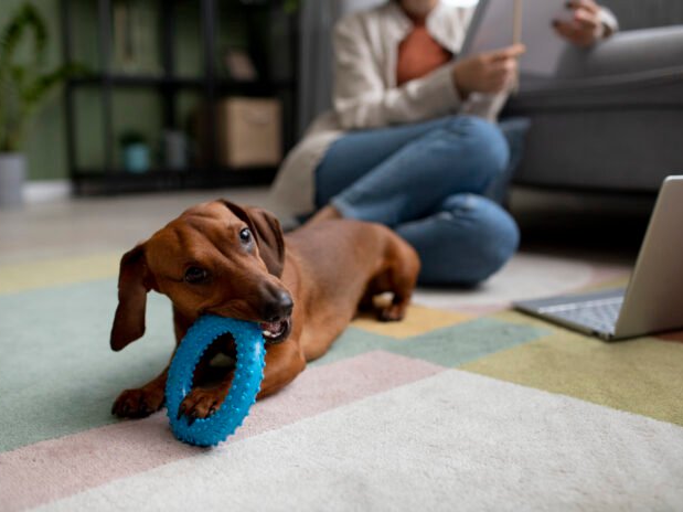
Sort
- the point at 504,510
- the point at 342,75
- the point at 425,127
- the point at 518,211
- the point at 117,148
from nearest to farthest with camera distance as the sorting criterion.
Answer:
1. the point at 504,510
2. the point at 425,127
3. the point at 342,75
4. the point at 518,211
5. the point at 117,148

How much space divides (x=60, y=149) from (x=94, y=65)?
589mm

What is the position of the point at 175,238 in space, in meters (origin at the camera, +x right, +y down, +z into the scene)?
(-0.23, -0.02, 1.00)

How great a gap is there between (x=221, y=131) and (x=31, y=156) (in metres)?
1.28

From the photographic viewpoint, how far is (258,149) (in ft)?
16.9

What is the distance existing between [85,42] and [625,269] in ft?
12.2

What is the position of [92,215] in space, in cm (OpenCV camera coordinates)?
(-124, -20, 349)

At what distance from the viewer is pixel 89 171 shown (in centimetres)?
451

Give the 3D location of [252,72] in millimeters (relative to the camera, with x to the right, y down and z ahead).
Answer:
(-669, -1375, 5292)

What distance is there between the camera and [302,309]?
1245 millimetres

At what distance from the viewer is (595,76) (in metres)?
2.26

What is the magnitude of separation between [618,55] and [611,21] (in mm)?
201

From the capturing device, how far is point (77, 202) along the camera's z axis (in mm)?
4155

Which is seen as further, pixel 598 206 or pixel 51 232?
pixel 598 206

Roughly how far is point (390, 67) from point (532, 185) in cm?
70

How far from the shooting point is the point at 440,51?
2483 millimetres

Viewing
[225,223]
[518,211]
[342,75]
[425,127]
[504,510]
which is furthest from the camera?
[518,211]

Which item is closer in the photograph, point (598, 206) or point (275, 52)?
point (598, 206)

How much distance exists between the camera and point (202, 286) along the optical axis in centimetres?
99

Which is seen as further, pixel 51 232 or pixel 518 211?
pixel 518 211

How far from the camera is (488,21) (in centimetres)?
205

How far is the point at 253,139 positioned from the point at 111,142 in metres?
1.02

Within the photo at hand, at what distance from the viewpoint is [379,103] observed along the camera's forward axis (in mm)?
2303
